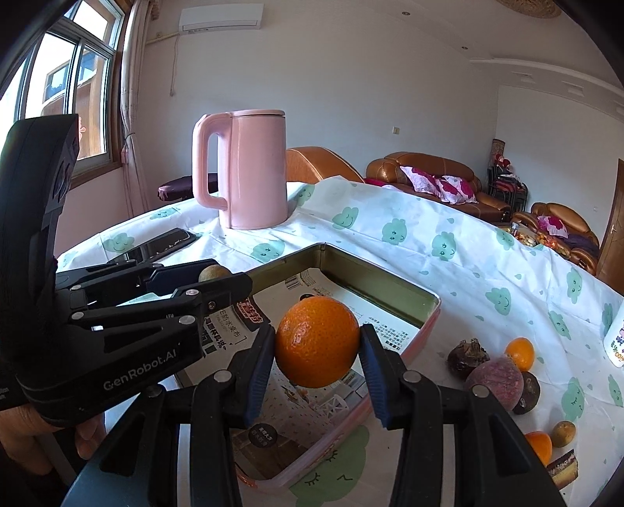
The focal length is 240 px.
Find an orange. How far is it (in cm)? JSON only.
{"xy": [317, 338], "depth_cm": 10.0}
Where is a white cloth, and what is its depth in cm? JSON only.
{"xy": [501, 289], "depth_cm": 27.7}
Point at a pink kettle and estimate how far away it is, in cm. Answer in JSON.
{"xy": [252, 136], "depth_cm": 34.2}
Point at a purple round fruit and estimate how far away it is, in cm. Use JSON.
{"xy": [499, 374], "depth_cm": 11.7}
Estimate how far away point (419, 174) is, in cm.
224.7
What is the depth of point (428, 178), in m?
2.24
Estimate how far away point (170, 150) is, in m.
1.76
